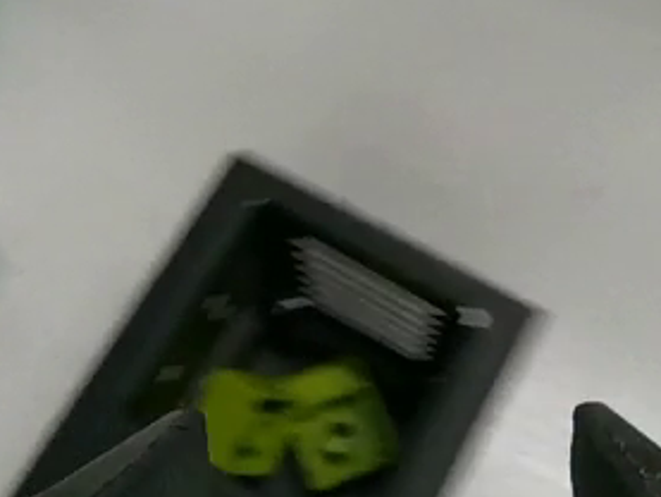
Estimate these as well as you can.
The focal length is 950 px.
- For this image, determine the depth of pixel (x=619, y=361).
Options: 88.4 cm | 59.2 cm | 39.7 cm | 131.9 cm
- 39.7 cm
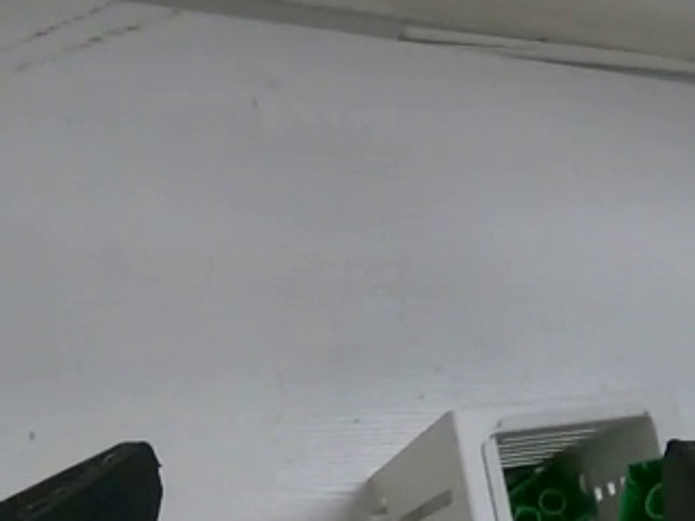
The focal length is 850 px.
- For this image, determine the depth of pixel (x=368, y=163).
Options: 76.5 cm | 53.4 cm | 37.4 cm
- 53.4 cm
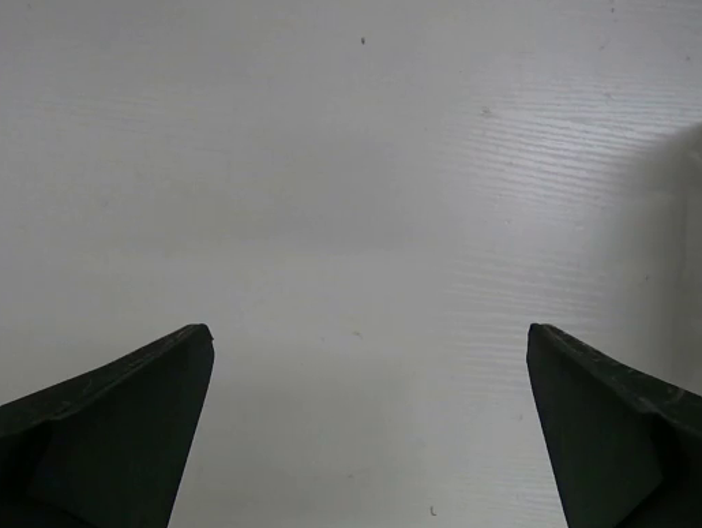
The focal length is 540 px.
- For this image, determine the depth of pixel (x=161, y=11).
Options: 52.3 cm | 27.1 cm
- 27.1 cm
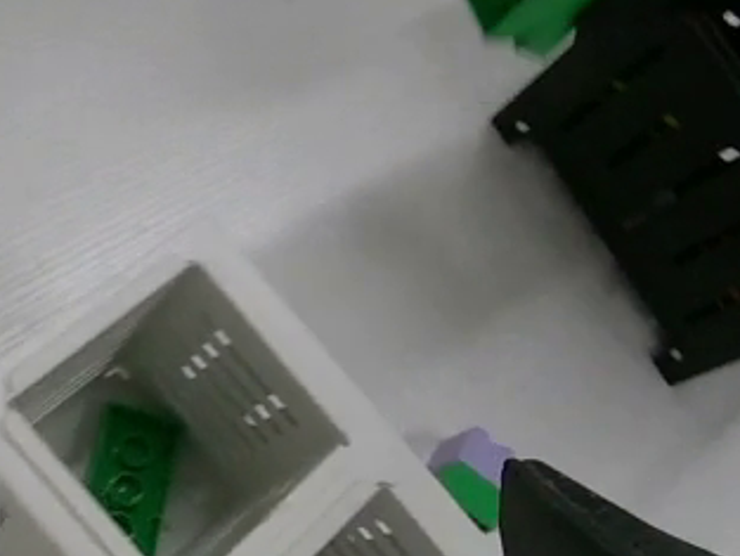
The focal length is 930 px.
- For this image, determine the depth of pixel (x=594, y=17).
Options: 23.3 cm | 38.4 cm
- 38.4 cm
